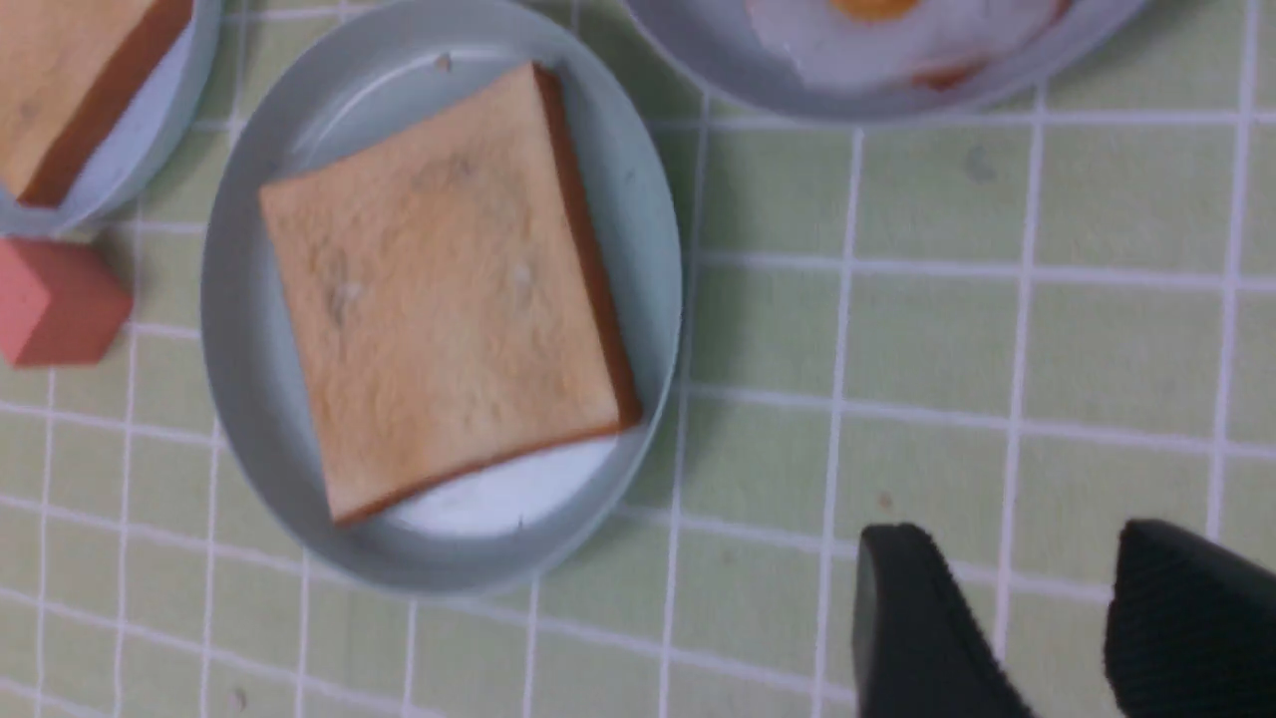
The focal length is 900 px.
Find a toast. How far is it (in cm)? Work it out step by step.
Location: (467, 372)
Edge pixels: (402, 131), (487, 465)
Span in the image = √((487 − 402)² + (465 − 131)²) = 345 px
Actual span ≈ 11.6 cm
Depth = focal length × actual span / span in the image = 900 × 11.6 / 345 = 30.3 cm
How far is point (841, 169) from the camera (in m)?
0.271
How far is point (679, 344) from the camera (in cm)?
28.8
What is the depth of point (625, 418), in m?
0.276
